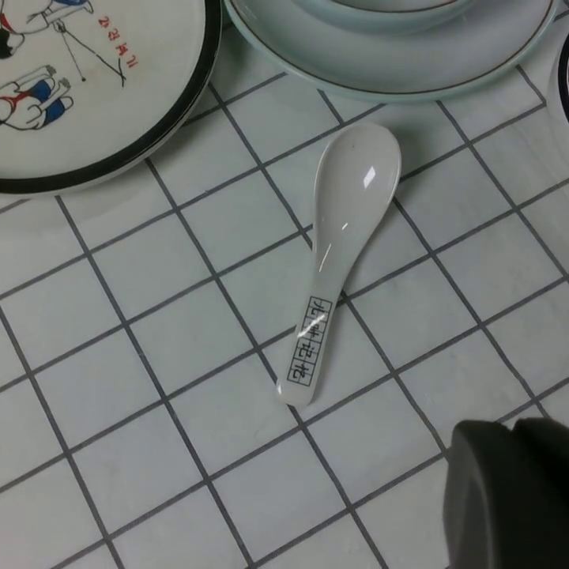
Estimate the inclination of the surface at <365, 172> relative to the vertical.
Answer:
57°
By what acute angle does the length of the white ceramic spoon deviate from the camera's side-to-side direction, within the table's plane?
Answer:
74°
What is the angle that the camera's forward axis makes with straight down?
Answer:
19°
